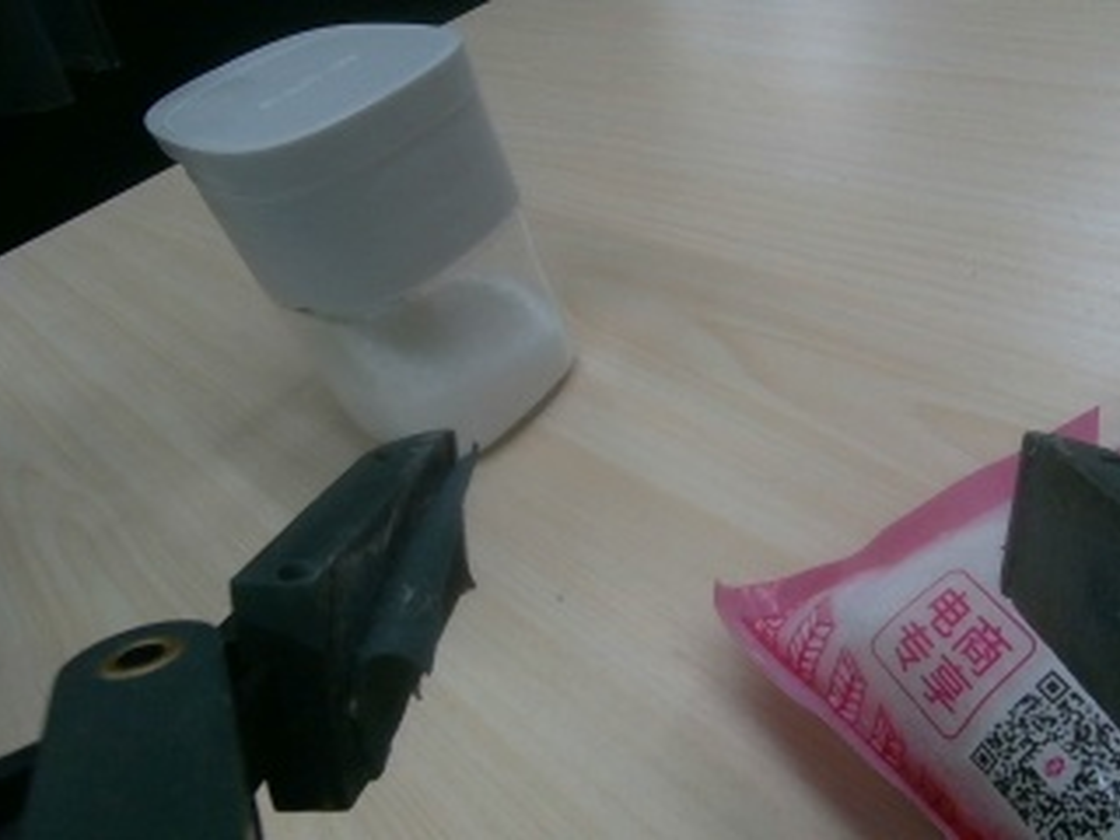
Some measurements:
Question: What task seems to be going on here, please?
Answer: A gripper seems to be reaching toward a pink and white packet on a table, perhaps to pick it up.

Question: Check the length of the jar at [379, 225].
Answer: The real-world length of the jar at [379, 225] comes to approximately 13.8 centimetres.

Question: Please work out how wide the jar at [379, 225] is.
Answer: The true width of the jar at [379, 225] is 7.6 centimetres.

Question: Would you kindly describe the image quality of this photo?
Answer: The photo is rather dim and slightly soft, with muted colours.

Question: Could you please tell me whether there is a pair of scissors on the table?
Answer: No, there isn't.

